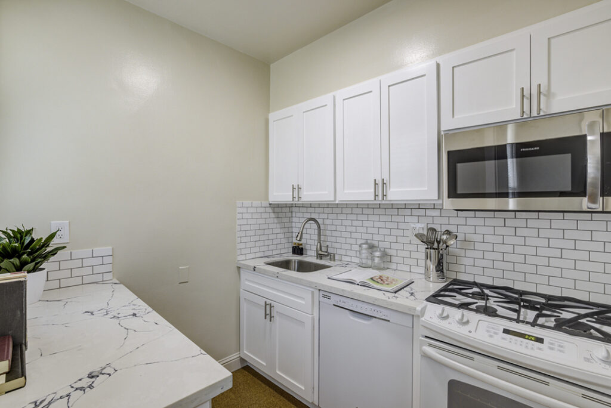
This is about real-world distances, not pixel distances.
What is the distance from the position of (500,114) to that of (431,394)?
1.35 metres

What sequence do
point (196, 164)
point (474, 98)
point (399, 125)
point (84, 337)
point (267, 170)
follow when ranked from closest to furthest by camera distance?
point (84, 337) → point (474, 98) → point (399, 125) → point (196, 164) → point (267, 170)

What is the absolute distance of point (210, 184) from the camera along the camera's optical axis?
7.75ft

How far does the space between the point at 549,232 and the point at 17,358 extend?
2244mm

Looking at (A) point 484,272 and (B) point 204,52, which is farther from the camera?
(B) point 204,52

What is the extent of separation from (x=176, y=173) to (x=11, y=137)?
88 cm

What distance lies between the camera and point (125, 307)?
136cm

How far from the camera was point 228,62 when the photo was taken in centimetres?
249

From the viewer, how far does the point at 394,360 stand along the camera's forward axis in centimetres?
151

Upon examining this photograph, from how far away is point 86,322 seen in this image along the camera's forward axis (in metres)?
1.18

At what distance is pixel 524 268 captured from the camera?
1609mm

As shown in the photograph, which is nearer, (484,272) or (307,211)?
(484,272)

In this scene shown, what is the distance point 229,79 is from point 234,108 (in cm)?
24

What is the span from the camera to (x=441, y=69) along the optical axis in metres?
1.60

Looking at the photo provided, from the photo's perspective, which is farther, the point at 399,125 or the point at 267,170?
the point at 267,170

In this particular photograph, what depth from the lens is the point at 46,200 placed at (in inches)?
64.8

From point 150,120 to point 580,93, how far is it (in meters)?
2.41

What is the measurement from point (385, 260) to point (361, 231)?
310mm

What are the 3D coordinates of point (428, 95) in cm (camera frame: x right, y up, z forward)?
(70, 62, 164)

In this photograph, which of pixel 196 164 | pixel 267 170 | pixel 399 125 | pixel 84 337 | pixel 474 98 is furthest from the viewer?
pixel 267 170

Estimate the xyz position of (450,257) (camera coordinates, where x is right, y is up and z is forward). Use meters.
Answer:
(0.94, -0.35, 1.88)

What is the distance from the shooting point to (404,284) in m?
1.73

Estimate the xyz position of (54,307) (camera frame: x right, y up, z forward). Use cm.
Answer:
(-118, -49, 136)
